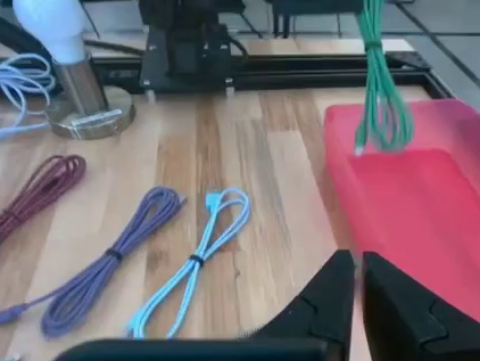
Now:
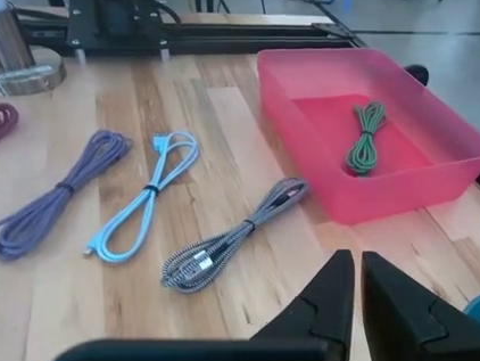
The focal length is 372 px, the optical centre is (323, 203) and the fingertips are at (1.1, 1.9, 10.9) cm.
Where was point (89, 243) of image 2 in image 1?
[128, 323]
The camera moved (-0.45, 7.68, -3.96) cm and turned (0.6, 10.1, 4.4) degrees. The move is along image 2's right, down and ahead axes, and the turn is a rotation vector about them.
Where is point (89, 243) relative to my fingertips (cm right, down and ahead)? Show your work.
Same point in image 1: (128, 323)
Lens distortion: small
Without the rotation = (128, 323) rotated by (-0.6, -10.1, -4.4) degrees = (46, 361)
Disparity in y = 361 - 243 = 118 px
Pixels from centre = 361 - 203 = 158 px
Depth = (focal length × move down - pixels from centre × move ahead) / disparity = (372 × 7.68 - 158 × (-3.96)) / 118 = (2856.96 - (-625.68)) / 118 = 3482.64 / 118 = 29.5 cm
Right of the camera ≈ -18.7 cm
Down from the camera ≈ 3.2 cm
From the fingertips = (right, down, depth) - fingertips = (-18.7, 3.2, 29.5) - (1.1, 1.9, 10.9) = (-19.8, 1.3, 18.6) cm
Between the fingers? no
